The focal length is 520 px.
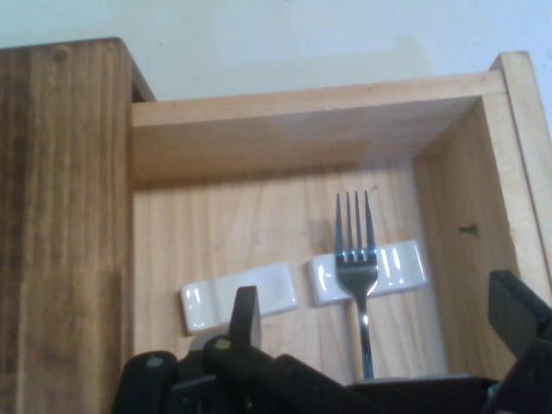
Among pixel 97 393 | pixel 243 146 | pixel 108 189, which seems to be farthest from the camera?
pixel 243 146

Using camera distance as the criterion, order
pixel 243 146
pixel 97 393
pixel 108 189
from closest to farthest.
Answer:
1. pixel 97 393
2. pixel 108 189
3. pixel 243 146

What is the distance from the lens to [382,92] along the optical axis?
30.6 centimetres

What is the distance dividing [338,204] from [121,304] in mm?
171

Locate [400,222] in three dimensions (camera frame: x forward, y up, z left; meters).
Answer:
(0.371, -0.012, -0.088)

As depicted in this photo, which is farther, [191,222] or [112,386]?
[191,222]

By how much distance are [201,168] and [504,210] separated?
0.20m

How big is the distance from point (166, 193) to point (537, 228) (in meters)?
0.24

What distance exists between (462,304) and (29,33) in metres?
0.42

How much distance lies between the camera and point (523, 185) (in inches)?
11.21

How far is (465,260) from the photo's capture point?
340 mm

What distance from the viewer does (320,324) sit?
1.153 feet

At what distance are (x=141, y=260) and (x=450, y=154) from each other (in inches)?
8.77

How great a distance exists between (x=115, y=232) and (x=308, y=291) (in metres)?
0.15

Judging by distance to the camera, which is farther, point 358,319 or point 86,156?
point 358,319

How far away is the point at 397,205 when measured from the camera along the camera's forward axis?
374 millimetres

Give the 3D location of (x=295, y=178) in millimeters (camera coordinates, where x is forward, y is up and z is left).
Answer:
(381, 20, -14)

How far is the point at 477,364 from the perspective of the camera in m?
0.33

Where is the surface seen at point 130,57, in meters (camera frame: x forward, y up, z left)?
(0.302, 0.086, 0.084)

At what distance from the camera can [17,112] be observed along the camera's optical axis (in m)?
0.28

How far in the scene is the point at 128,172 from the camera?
0.28 meters

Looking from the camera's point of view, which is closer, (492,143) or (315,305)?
(492,143)

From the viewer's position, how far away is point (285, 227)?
371 millimetres
